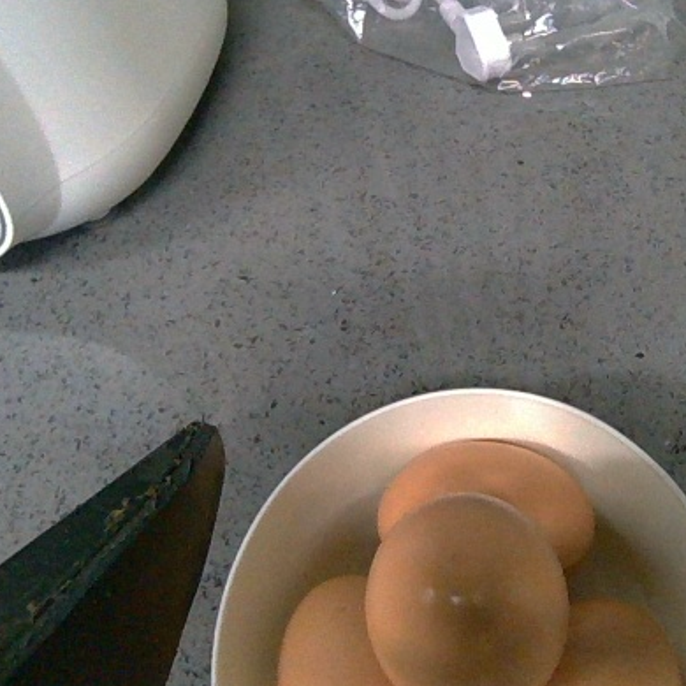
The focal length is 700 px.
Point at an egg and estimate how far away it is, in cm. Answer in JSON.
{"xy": [468, 591], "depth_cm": 13.1}
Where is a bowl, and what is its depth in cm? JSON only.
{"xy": [653, 556], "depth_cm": 17.3}
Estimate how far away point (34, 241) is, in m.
0.31
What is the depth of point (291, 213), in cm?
30.4
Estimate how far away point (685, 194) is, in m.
0.29
